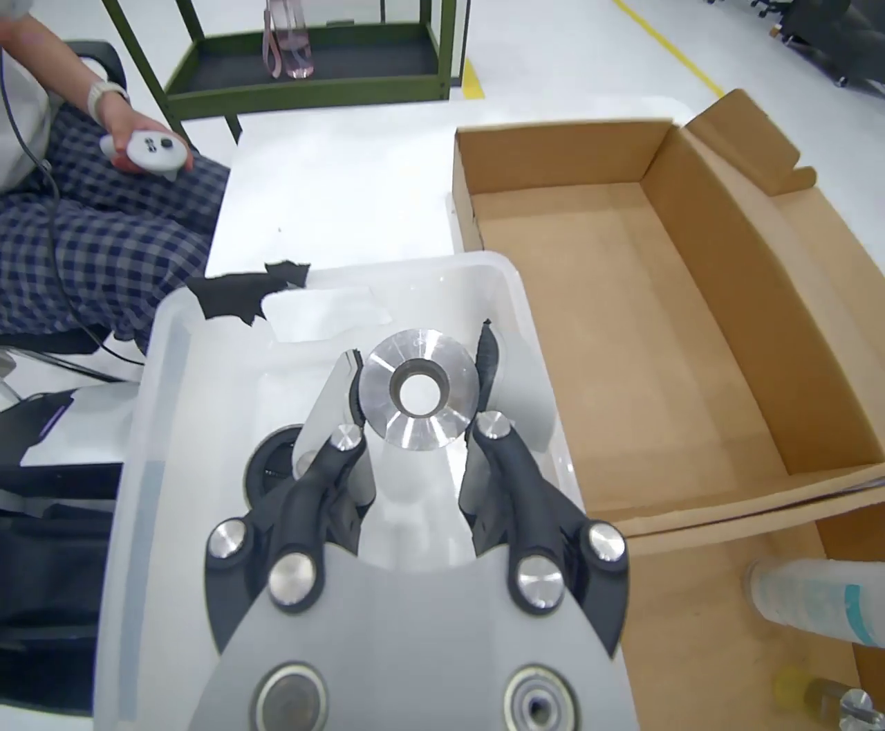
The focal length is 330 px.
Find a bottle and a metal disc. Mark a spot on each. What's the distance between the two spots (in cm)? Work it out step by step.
Bottle: pixel (287, 39), depth ≈ 73.8 cm
Metal disc: pixel (406, 354), depth ≈ 11.6 cm
Gap across the image ≈ 81.7 cm
Depth gap = 73.8 − 11.6 = 62.2 cm
Straight-line distance = √(gap across the image² + depth gap²) = √(81.7² + 62.2²) = 102.7 cm
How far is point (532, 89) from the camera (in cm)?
156.0
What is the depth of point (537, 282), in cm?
29.0
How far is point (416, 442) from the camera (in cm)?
10.9
